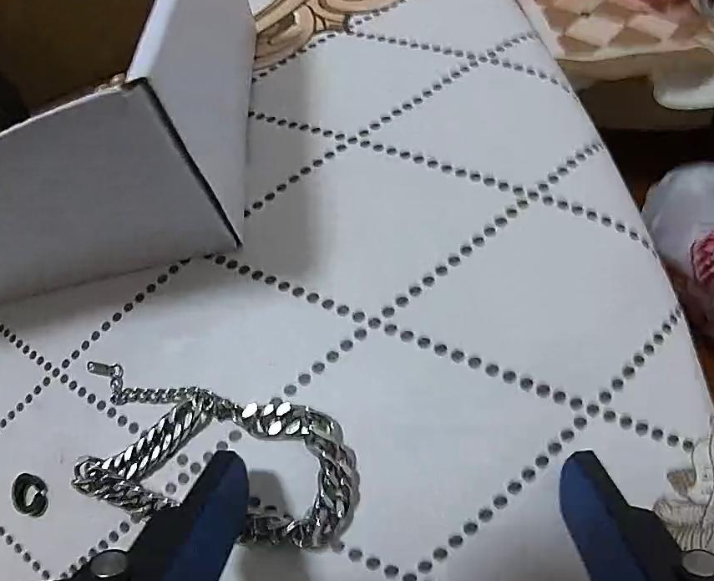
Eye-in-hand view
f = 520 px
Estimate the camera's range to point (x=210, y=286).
0.153 m
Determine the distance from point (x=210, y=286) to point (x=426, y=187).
0.073 m
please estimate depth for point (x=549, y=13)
0.546 m
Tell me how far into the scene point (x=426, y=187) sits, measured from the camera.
0.158 m
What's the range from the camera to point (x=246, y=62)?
0.185 m
